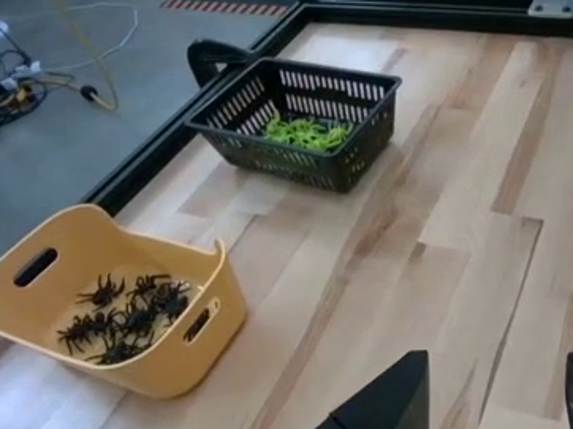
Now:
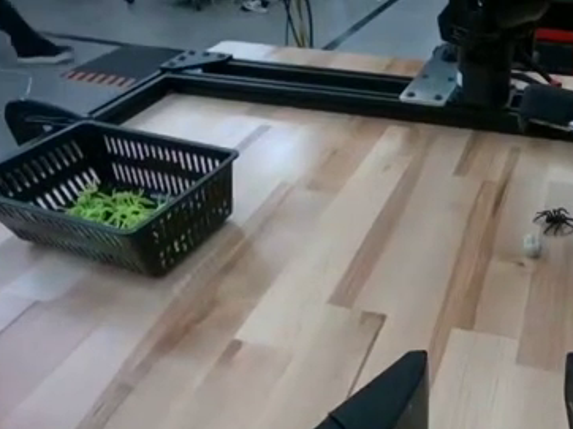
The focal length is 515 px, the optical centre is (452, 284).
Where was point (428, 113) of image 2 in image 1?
[555, 26]
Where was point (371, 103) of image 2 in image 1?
[498, 20]
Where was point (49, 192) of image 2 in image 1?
[244, 123]
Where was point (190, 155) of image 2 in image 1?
[357, 84]
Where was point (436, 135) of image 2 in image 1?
[564, 48]
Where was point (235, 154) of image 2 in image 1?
[399, 81]
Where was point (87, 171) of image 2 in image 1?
[268, 103]
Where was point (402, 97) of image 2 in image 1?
[531, 11]
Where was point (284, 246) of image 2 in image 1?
[442, 162]
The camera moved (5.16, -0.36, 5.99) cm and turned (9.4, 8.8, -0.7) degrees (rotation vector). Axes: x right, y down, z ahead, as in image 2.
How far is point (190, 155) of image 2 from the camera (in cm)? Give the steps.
In image 1: (357, 84)
Lens distortion: small
Corrected for the turn = (357, 84) rotated by (-9.4, -8.8, 0.7) degrees = (281, 169)
Disparity in x = 281 - 190 = 91 px
Pixels from centre = 281 - 452 = -171 px
Depth = (focal length * move right - pixels from centre * move ahead) / disparity = (515 * 5.16 - (-171) * 5.99) / 91 = (2657.4 - (-1024.29)) / 91 = 3681.69 / 91 = 40.5 cm
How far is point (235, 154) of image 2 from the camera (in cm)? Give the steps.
In image 1: (399, 81)
Lens distortion: small
Corrected for the turn = (399, 81) rotated by (-9.4, -8.8, 0.7) degrees = (324, 168)
Disparity in x = 324 - 235 = 89 px
Pixels from centre = 324 - 452 = -128 px
Depth = (focal length * move right - pixels from centre * move ahead) / disparity = (515 * 5.16 - (-128) * 5.99) / 89 = (2657.4 - (-766.72)) / 89 = 3424.12 / 89 = 38.5 cm
